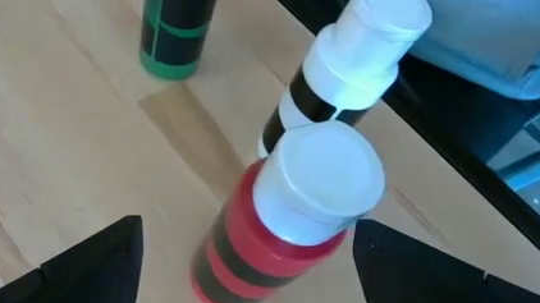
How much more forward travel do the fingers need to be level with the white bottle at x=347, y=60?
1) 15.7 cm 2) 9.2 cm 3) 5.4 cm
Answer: 3
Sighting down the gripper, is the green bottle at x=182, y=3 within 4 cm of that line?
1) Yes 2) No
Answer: 2
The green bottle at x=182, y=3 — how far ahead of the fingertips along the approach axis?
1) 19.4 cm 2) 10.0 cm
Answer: 2
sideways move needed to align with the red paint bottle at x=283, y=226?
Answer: Right by 0.7 cm.
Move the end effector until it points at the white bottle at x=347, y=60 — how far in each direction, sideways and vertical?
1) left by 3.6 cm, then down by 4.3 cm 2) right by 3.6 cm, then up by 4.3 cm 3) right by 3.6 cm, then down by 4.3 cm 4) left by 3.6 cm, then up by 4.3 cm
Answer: 2
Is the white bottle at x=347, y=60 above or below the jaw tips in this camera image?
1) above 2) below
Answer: 1
